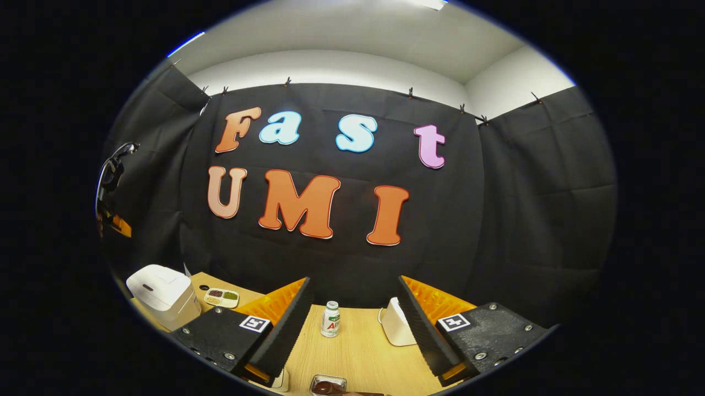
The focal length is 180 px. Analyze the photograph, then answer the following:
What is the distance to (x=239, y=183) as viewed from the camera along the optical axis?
2.578ft

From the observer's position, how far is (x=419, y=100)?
35.64 inches

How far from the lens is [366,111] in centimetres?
85.7

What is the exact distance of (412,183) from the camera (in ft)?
2.718

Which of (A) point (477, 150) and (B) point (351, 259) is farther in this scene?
(A) point (477, 150)

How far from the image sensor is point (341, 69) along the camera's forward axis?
98.6cm

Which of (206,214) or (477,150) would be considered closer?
(206,214)

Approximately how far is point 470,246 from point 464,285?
0.280 meters

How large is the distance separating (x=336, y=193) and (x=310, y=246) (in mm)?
305

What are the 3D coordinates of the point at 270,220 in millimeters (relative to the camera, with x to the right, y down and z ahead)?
(-399, 102, 779)

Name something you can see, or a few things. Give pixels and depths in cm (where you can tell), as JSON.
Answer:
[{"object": "white cooker", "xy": [162, 294]}, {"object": "small bottle", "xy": [330, 319], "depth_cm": 44.4}]

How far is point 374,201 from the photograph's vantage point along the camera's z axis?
80.8 cm

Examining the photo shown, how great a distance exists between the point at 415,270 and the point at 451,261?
0.224m

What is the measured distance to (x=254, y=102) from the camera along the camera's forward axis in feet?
2.658

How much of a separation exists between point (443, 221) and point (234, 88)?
1.793 meters

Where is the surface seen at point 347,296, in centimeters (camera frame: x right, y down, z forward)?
(-3.3, 54.3, 76.9)

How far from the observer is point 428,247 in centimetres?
80.2
